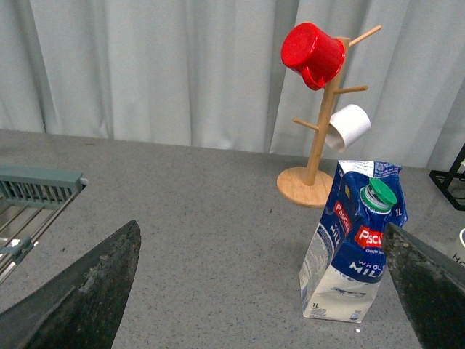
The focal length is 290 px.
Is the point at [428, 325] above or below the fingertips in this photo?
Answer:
Below
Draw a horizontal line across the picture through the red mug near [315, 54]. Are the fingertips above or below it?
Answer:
Below
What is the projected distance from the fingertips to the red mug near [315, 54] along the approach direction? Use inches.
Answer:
14.1in
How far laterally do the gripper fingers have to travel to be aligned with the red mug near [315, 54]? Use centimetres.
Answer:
Right: 10.8cm
